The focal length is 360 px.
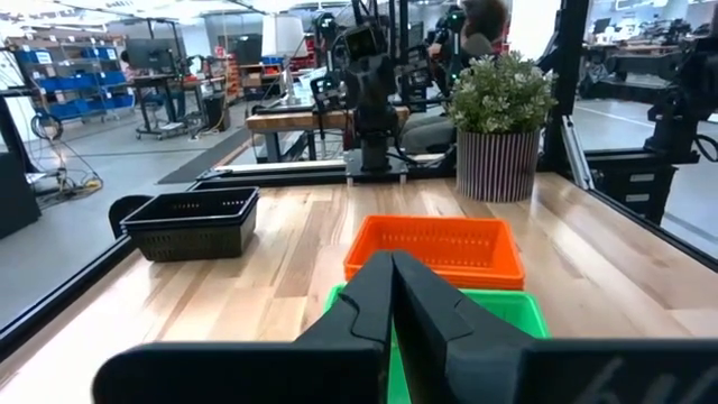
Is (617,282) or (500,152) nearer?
(617,282)

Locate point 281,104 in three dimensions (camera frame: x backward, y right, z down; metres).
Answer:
(-1.988, -0.440, -0.547)

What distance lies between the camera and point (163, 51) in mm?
4541

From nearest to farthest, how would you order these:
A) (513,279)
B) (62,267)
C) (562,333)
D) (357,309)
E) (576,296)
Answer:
(357,309) < (513,279) < (562,333) < (576,296) < (62,267)

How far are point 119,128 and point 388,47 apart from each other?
5.952m

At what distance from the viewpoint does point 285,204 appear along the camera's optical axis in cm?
66.5

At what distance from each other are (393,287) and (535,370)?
0.149 ft

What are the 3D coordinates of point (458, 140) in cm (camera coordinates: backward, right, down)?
(-62.1, 16.6, -10.9)

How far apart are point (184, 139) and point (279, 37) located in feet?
11.741

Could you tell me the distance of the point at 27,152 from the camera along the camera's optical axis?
134.74 inches

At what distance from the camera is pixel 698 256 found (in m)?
0.422

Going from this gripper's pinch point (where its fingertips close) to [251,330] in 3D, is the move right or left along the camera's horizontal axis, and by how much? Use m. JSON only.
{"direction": "left", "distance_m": 0.119}

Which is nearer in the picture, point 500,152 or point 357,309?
point 357,309

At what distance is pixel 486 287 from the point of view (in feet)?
0.962

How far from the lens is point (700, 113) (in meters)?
0.678

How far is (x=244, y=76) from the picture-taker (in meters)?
4.801

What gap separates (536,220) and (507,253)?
23.4cm

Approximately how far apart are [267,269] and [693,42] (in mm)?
823

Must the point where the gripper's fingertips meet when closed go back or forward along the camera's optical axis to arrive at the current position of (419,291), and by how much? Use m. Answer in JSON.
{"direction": "back", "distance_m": 0.032}

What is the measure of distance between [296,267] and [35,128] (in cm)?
435.4

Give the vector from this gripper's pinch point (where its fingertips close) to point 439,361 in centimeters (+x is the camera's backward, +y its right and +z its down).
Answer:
(4.6, 0.4, 0.9)

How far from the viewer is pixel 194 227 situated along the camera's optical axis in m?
0.465

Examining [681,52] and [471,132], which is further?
[681,52]

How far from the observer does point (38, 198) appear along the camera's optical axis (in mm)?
3199

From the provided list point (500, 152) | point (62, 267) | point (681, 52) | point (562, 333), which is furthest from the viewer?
point (62, 267)

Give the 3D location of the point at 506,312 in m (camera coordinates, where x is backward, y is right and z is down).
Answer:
(-0.286, 0.115, 0.085)

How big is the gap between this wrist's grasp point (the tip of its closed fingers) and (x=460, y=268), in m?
0.308
